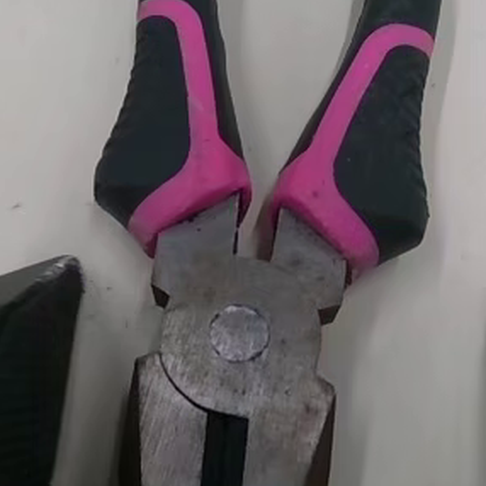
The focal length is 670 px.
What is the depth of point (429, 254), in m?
0.105
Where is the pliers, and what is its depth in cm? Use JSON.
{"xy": [230, 418], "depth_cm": 7.8}
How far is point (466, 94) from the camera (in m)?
0.117
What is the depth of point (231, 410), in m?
0.078
